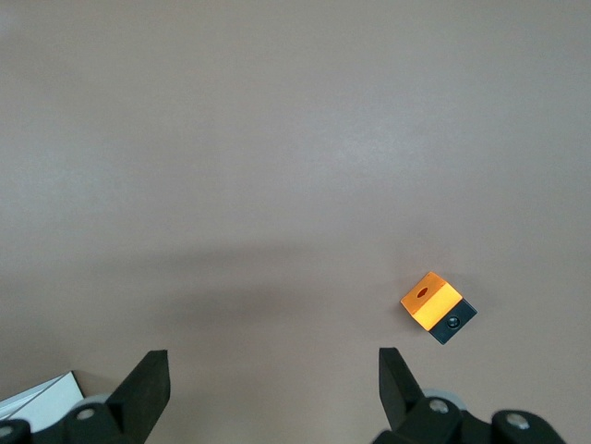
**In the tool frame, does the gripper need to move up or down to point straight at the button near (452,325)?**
down

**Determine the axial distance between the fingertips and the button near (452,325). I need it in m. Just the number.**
0.341

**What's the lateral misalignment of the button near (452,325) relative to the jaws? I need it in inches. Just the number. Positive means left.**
-9.4

